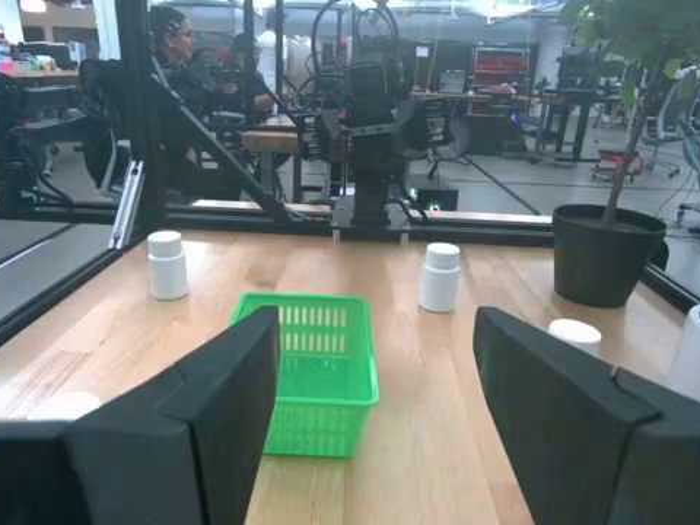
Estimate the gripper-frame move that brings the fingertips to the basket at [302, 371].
left by 3.7 centimetres, down by 18.3 centimetres, forward by 26.3 centimetres

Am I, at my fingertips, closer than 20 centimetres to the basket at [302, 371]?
no

